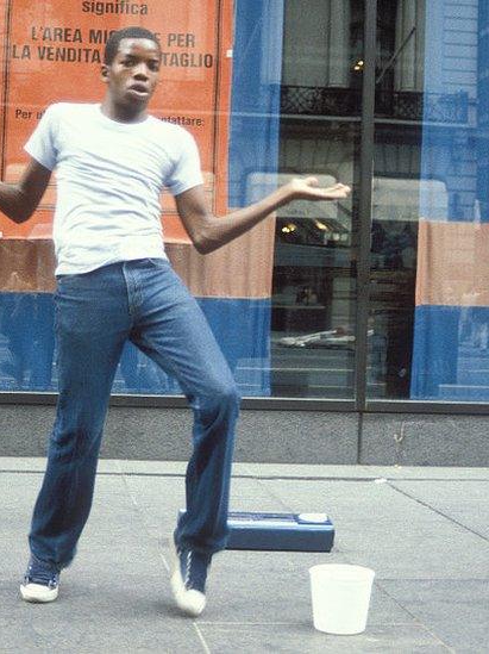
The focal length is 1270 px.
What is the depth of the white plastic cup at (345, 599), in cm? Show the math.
Endpoints: (341, 563), (341, 636)
Physical size ≈ 23.3 cm
Apparent size = 636 - 563 = 73 px
Distance from the camera = focal length · physical size / apparent size = 1270 · 23.3 / 73 = 405.4 cm
